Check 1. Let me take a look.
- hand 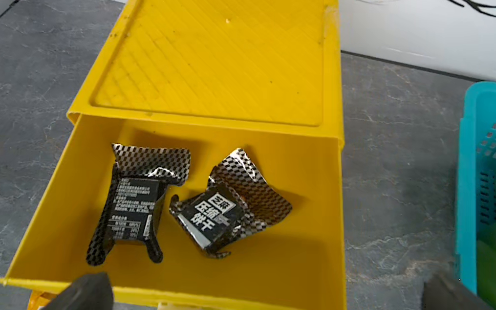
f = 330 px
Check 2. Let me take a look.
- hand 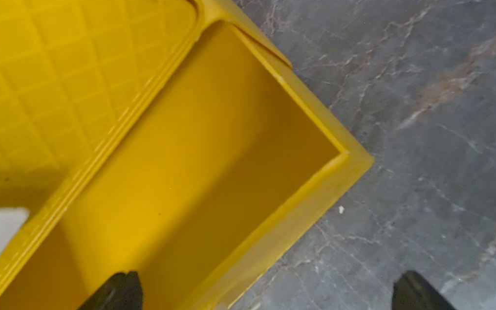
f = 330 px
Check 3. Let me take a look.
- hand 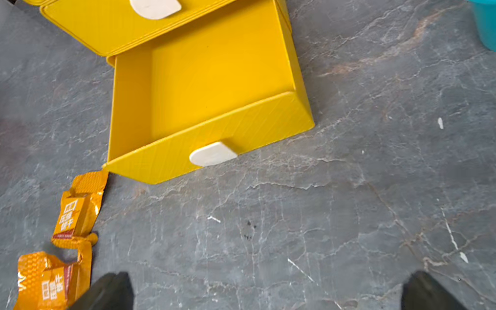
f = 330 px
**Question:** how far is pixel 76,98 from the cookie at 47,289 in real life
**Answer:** I'd say 0.235m.

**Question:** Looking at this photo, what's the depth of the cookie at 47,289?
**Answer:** Around 0.348m.

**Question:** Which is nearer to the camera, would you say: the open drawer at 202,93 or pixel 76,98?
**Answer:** The open drawer at 202,93, I think.

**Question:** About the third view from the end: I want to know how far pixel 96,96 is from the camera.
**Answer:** About 0.235m from the camera.

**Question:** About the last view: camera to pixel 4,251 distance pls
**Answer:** About 0.428m from the camera.

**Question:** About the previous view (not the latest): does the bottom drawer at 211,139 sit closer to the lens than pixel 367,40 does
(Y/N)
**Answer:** N

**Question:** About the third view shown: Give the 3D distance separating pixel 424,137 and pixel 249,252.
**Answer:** I get 0.167m.

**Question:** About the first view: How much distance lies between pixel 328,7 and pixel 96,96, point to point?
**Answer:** Roughly 0.190m.

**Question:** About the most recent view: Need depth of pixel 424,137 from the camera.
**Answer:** Its depth is about 0.250m.

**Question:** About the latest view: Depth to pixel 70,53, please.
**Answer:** Depth: 0.522m.

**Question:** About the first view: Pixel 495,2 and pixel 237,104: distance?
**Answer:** About 0.434m, straight-line.

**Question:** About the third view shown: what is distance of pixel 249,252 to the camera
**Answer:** Approximately 0.288m.

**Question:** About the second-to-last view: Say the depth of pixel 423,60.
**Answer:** I'd estimate 0.137m.

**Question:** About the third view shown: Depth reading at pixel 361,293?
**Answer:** It's roughly 0.242m from the lens.

